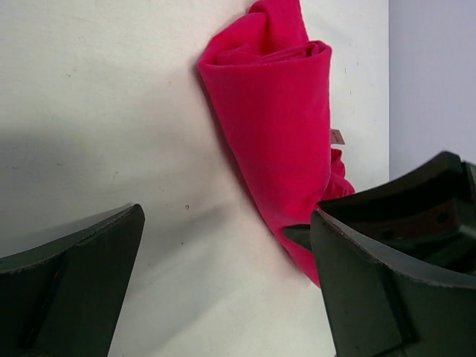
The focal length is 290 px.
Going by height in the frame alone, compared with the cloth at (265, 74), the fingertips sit lower.
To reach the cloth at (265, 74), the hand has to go right.
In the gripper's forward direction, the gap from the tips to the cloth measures 64 millimeters.
